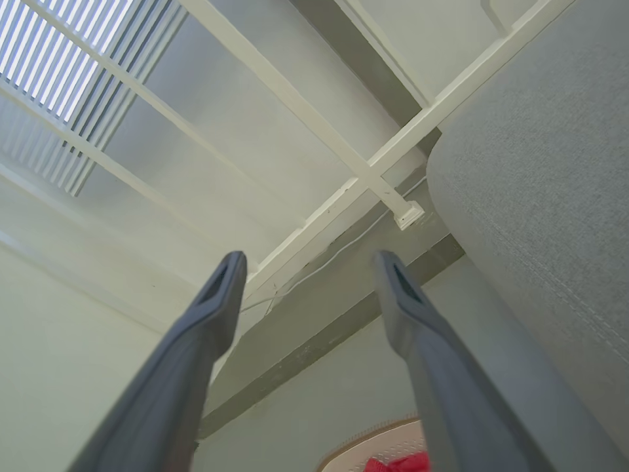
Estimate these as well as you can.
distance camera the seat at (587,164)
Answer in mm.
Roughly 245 millimetres from the viewpoint.
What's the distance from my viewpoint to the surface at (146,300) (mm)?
The depth is 1010 millimetres.
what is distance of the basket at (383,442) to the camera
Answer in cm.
I'd estimate 47.9 centimetres.
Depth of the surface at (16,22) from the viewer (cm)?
I'd say 68.1 centimetres.
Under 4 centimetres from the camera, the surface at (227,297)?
No.
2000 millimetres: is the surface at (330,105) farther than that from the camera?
No.
